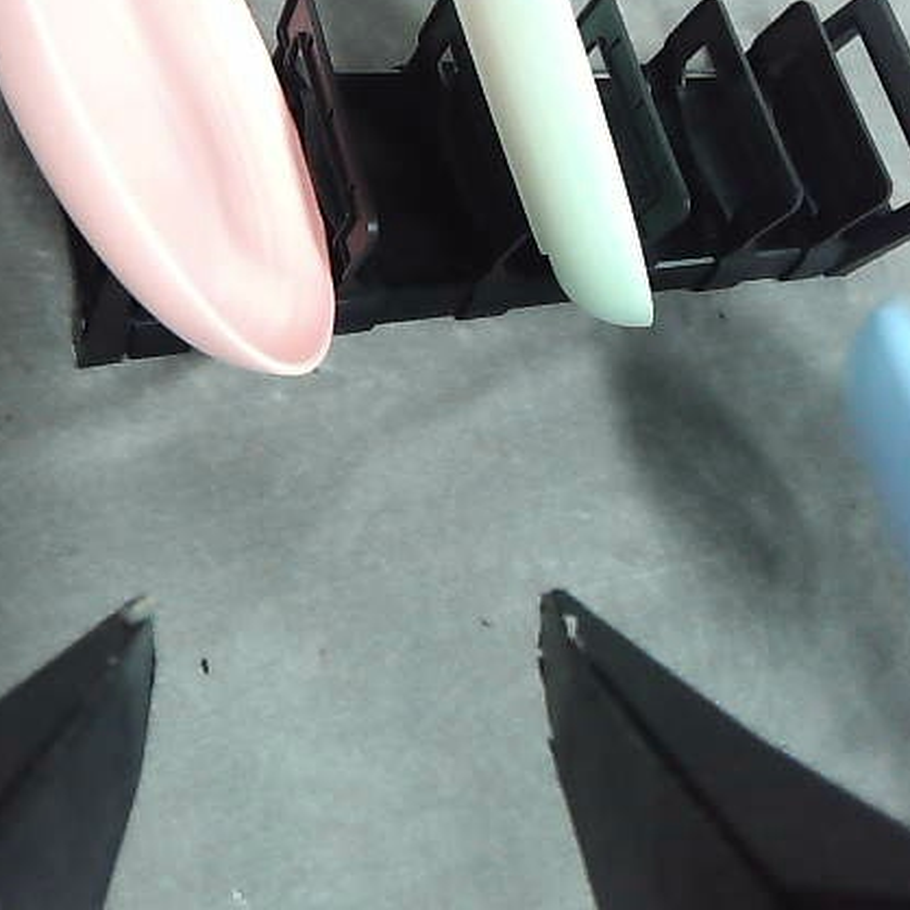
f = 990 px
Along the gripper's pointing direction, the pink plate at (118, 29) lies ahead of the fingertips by 23.6cm.
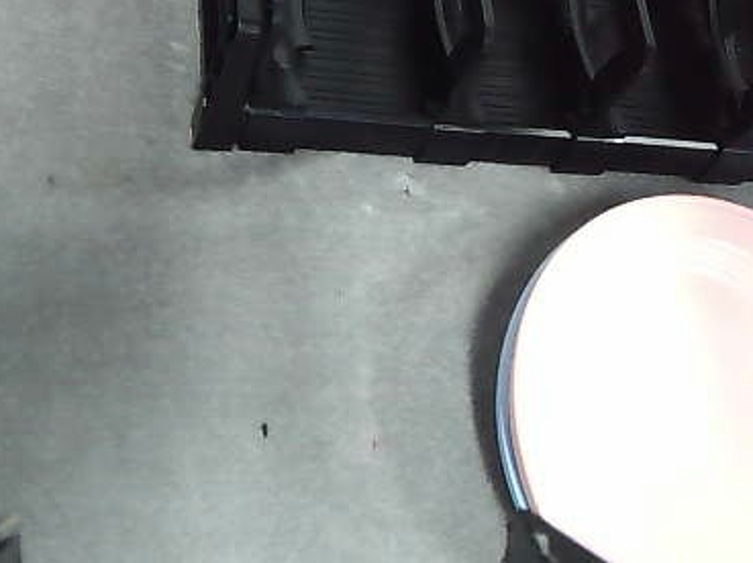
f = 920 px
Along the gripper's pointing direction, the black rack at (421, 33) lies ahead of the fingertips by 31.9cm.
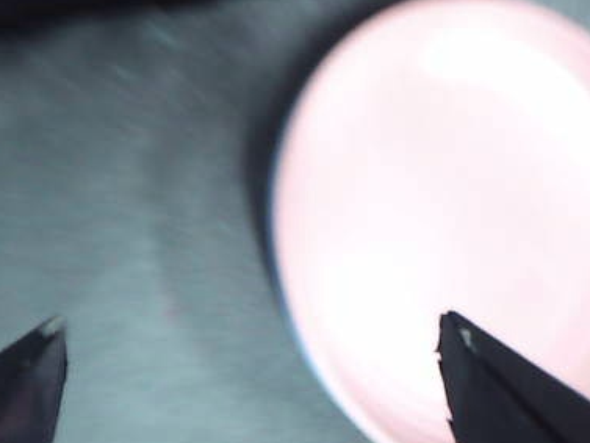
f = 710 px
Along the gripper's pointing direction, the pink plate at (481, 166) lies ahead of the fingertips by 19.9cm.
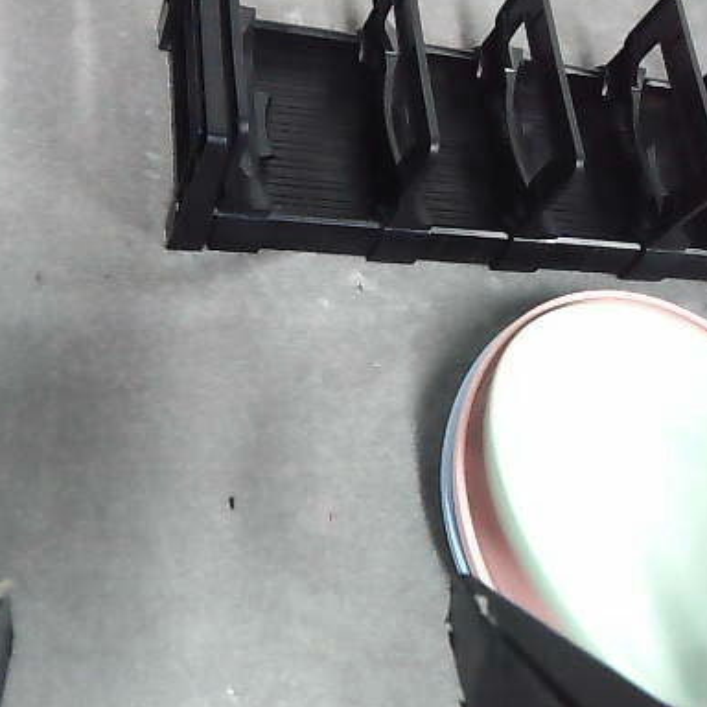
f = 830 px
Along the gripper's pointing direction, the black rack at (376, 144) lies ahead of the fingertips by 31.3cm.
